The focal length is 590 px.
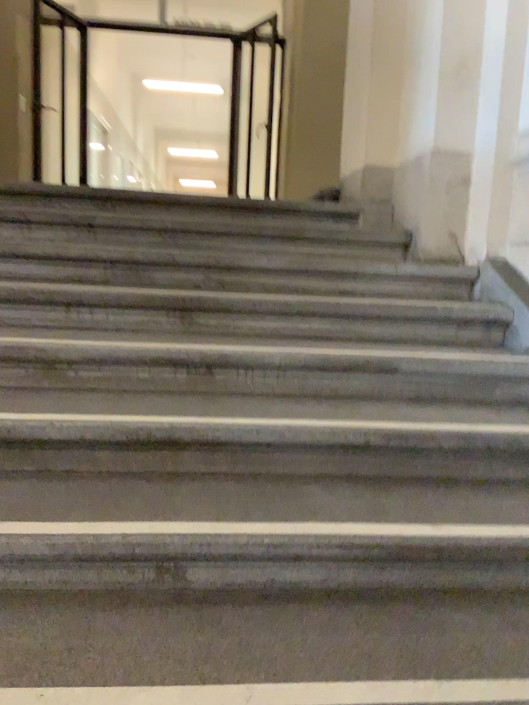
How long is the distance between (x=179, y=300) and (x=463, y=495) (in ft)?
3.94

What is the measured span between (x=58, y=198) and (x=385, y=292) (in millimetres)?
1567

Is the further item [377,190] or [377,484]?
[377,190]

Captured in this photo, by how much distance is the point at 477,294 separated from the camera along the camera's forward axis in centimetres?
239

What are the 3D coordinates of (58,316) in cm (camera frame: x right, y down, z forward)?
(-71, -11, 201)

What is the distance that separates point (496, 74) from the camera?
230 centimetres

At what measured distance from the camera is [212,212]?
107 inches

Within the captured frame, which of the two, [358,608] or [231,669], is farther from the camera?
[358,608]

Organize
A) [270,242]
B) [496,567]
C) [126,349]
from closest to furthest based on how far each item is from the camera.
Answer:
[496,567] < [126,349] < [270,242]

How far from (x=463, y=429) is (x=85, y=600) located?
103 centimetres

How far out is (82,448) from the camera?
1520 mm

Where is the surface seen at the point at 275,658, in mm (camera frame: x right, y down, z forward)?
(18, 556, 1067)

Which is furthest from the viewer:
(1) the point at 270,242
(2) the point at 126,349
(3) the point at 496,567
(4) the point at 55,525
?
(1) the point at 270,242

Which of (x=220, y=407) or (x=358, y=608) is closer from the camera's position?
(x=358, y=608)

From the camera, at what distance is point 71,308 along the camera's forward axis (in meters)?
2.07

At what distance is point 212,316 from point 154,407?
55cm

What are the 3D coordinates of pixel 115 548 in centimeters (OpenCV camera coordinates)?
(-31, 40, 121)

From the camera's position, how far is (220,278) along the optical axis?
7.81 ft

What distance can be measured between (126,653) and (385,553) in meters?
0.56

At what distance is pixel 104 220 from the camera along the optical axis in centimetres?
259

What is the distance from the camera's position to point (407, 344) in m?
2.09

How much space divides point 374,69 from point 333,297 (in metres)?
1.48

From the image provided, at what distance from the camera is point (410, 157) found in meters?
2.89
